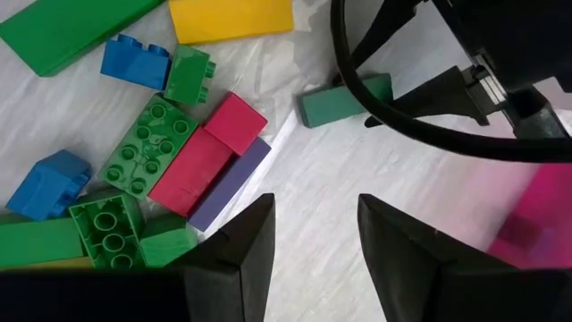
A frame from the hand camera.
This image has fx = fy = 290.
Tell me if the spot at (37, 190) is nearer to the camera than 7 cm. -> nope
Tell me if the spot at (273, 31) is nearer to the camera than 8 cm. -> nope
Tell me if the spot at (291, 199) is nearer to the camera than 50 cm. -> yep
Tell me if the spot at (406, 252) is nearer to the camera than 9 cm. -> yep
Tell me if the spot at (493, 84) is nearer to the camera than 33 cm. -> yep
